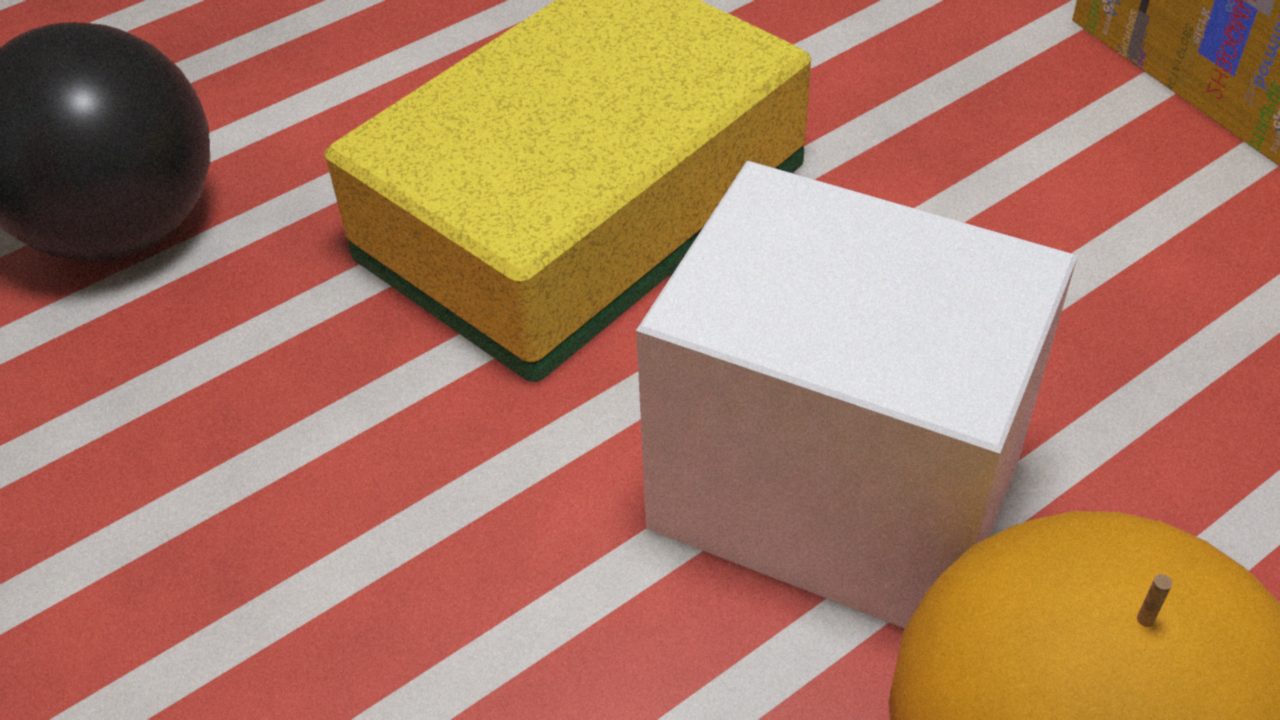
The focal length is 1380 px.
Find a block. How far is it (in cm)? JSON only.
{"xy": [842, 387], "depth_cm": 23.0}
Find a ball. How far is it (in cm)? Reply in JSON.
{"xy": [96, 142], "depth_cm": 30.7}
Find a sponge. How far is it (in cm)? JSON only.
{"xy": [566, 167], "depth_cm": 31.0}
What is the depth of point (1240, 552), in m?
0.279
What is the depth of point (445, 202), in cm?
30.3
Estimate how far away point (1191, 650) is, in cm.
19.7
